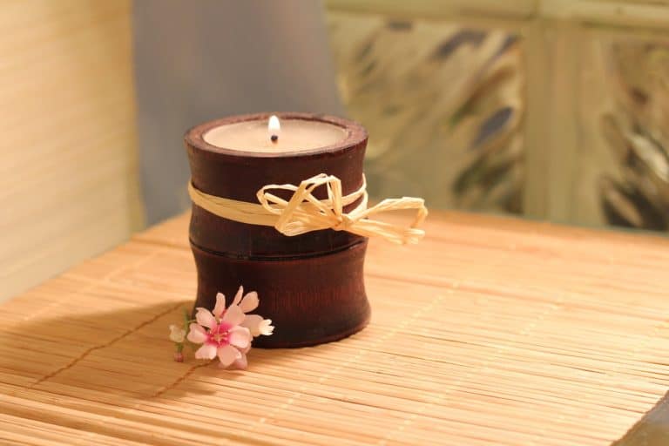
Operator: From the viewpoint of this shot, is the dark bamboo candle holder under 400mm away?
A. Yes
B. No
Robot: B
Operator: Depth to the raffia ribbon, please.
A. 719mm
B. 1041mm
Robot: A
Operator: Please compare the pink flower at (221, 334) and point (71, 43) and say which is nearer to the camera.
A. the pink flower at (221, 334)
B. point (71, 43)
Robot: A
